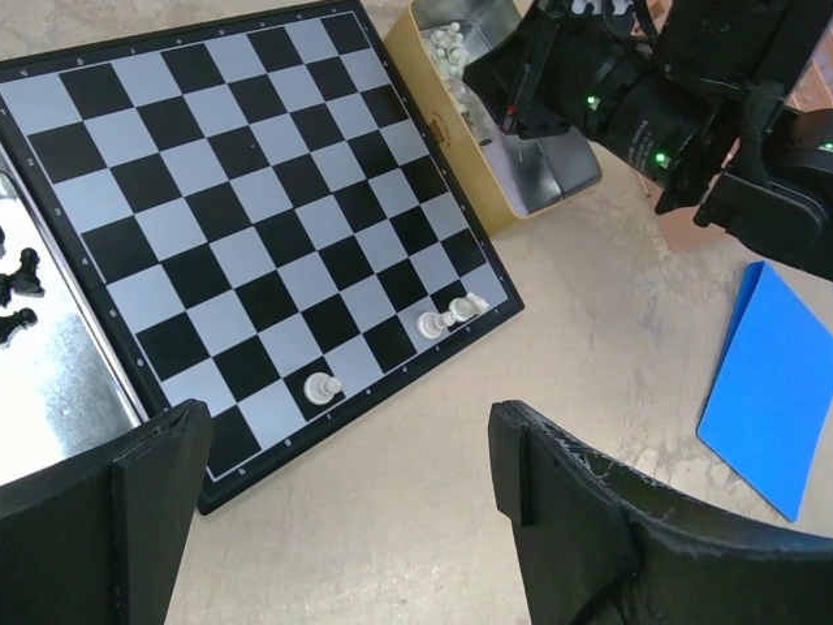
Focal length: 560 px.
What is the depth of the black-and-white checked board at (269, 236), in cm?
36.4
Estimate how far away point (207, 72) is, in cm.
36.9
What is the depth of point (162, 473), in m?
0.113
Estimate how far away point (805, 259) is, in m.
0.287
